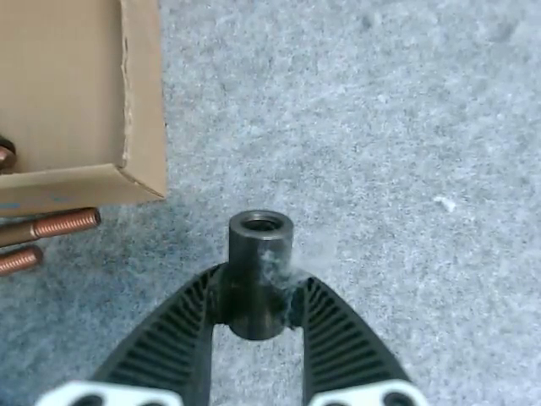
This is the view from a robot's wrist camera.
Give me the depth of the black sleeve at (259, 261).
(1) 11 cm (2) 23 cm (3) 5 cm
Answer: 1
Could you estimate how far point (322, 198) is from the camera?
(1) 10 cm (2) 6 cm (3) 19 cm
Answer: 3
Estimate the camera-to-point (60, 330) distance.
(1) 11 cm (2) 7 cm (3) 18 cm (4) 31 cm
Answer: 3
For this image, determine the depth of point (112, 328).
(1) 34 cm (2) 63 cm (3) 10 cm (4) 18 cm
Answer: 4
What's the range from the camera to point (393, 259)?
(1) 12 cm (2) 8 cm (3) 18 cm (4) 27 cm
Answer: 3
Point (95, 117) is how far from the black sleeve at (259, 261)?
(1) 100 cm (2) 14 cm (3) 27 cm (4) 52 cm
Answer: 2
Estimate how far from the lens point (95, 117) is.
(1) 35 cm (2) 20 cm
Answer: 2
